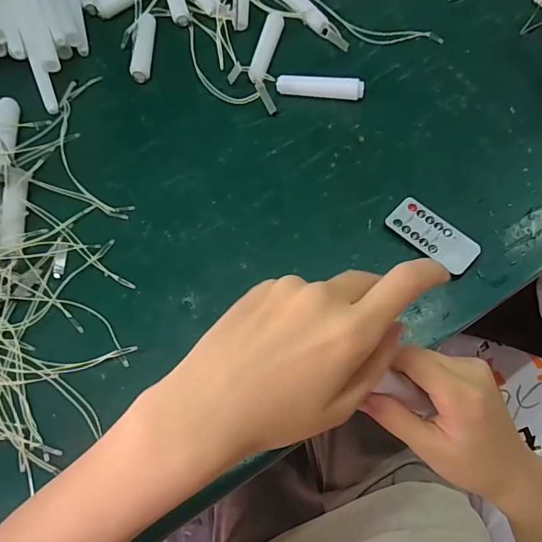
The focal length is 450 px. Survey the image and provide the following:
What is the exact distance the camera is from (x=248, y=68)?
50.1 centimetres

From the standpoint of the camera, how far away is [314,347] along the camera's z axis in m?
0.18

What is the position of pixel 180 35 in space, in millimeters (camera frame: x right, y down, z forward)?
(-100, -267, 551)

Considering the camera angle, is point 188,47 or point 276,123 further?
point 188,47

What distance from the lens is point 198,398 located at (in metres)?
0.19

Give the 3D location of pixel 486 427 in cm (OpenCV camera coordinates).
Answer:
(11.9, 8.7, 22.8)

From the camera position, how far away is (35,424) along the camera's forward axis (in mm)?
372

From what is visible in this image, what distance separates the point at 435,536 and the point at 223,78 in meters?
0.56

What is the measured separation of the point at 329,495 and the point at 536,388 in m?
0.33

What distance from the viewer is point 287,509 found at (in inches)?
22.70

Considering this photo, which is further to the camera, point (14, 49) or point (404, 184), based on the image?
point (14, 49)

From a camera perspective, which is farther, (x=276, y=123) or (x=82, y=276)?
(x=276, y=123)

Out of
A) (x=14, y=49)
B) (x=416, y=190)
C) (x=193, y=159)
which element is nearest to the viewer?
(x=416, y=190)

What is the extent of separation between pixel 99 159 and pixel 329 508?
0.49 metres

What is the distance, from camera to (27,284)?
42.2cm

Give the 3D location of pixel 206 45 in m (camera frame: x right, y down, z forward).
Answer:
(-0.069, -0.252, 0.538)

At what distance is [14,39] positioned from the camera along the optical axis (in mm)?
523

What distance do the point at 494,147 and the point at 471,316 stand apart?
186 millimetres

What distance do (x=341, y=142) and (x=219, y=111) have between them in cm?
13.5

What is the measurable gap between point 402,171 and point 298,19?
23.6 centimetres

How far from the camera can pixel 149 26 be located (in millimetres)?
555

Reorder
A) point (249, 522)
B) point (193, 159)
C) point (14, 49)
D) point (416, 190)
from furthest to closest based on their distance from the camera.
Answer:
point (249, 522)
point (14, 49)
point (193, 159)
point (416, 190)

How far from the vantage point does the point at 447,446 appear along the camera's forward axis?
0.789 ft
